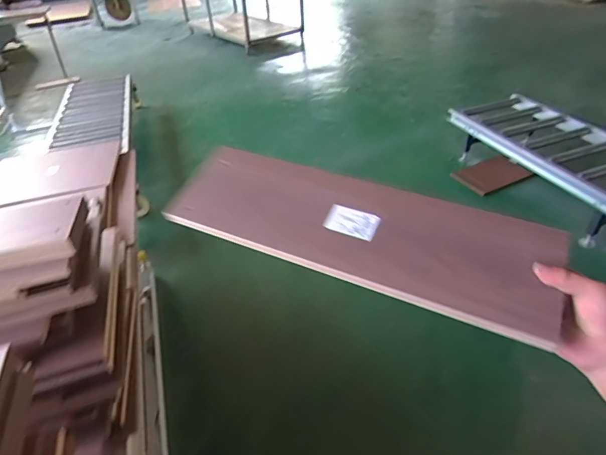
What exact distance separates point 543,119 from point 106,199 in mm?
2316

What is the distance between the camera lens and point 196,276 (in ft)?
7.39

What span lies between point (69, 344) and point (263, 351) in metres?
0.94

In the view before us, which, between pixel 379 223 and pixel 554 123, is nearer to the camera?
pixel 379 223

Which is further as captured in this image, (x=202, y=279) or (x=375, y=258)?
(x=202, y=279)

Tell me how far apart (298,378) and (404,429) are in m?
0.43

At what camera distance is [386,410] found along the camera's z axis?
1489 mm

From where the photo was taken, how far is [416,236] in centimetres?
50.2

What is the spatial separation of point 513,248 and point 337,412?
125.4 cm

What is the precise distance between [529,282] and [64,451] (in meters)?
0.70

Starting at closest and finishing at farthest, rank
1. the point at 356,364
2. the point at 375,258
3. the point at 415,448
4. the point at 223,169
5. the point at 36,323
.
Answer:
the point at 375,258, the point at 223,169, the point at 36,323, the point at 415,448, the point at 356,364

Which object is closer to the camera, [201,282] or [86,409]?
[86,409]

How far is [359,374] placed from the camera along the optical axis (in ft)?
5.12

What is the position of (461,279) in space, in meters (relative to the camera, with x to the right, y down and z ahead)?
(0.181, 0.059, 0.451)

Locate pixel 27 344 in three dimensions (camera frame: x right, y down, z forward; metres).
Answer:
(-0.512, 0.218, 0.738)

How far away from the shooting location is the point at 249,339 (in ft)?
5.46

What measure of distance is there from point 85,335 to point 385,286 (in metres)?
0.67

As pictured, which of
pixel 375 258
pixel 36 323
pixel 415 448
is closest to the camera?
pixel 375 258

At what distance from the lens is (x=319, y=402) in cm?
153.4

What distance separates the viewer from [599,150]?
209.7 cm

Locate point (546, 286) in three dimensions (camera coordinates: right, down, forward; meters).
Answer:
(0.266, 0.064, 0.434)

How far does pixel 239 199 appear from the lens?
0.56m

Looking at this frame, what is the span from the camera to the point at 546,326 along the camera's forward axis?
0.41 m
